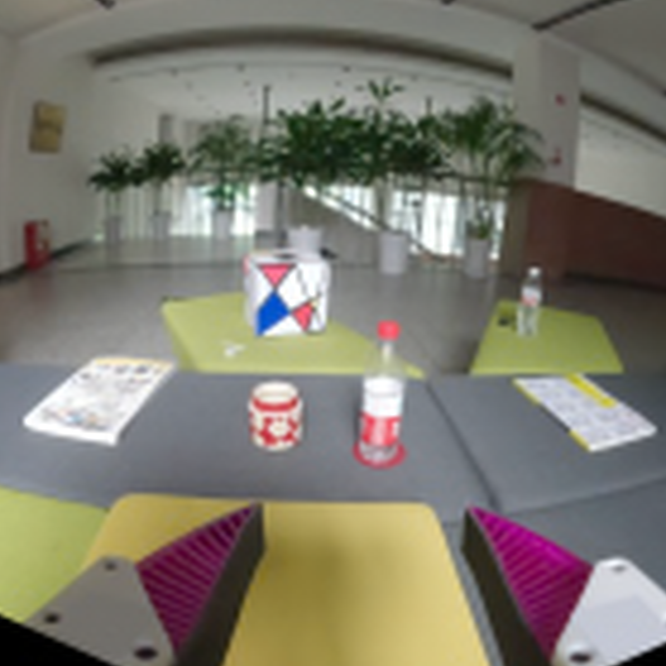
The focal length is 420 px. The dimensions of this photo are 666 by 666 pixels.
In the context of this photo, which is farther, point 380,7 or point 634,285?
point 634,285

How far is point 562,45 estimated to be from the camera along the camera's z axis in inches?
135.98

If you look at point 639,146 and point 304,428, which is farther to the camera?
point 639,146

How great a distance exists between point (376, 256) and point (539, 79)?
2890mm

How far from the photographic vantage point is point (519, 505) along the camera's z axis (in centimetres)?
55.9

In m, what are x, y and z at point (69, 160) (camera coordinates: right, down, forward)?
(-3.878, -2.537, 4.786)

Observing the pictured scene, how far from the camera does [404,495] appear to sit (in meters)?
0.588

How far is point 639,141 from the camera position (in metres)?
5.817

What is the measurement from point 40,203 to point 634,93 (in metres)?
8.318

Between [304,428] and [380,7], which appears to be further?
[380,7]

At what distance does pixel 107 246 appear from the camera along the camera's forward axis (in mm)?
5670

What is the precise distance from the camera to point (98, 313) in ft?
8.719

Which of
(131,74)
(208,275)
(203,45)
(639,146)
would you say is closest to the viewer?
(208,275)

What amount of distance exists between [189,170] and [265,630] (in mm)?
6365

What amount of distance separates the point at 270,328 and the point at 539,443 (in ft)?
2.531

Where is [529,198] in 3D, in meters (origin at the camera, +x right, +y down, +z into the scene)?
(2.173, -1.540, 4.177)

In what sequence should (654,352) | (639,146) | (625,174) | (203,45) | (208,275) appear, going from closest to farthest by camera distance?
(654,352) < (208,275) < (203,45) < (639,146) < (625,174)

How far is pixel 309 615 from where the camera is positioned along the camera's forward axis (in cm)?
35.6

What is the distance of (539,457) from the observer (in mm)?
674

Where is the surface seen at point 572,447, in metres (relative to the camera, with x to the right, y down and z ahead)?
(0.462, 0.220, 0.696)

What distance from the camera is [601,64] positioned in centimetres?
358.9

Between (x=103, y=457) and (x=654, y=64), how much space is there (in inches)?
229.25

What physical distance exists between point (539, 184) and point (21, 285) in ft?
19.104
